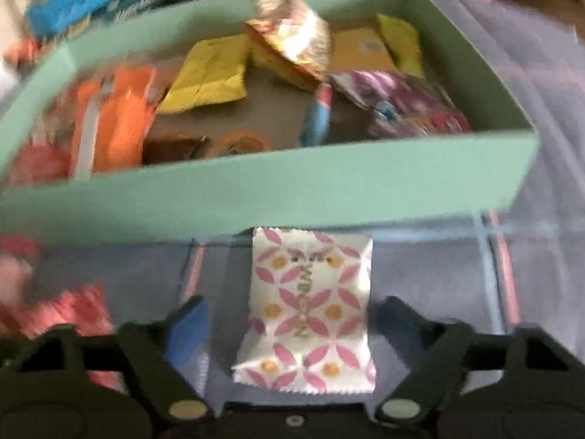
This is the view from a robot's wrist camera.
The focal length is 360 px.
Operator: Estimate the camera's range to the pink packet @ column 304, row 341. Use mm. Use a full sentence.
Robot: The camera is separated from the pink packet @ column 304, row 341 by 149 mm.
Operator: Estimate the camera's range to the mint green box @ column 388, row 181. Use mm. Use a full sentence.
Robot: The camera is separated from the mint green box @ column 388, row 181 by 167 mm.
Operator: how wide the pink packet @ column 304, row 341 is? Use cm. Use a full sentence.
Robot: The pink packet @ column 304, row 341 measures 5.4 cm across.
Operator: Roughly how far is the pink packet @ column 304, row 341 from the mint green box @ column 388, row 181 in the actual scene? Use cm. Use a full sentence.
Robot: Between the pink packet @ column 304, row 341 and the mint green box @ column 388, row 181, the distance is 8.3 cm.
